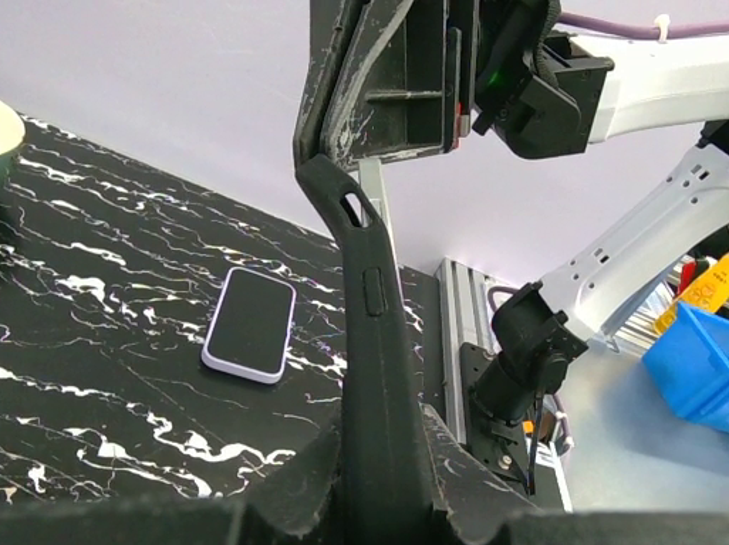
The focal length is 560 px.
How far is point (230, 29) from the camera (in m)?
0.67
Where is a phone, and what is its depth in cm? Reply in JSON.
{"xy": [246, 344], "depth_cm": 52.8}
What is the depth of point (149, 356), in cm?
48.2
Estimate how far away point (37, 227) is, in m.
0.54
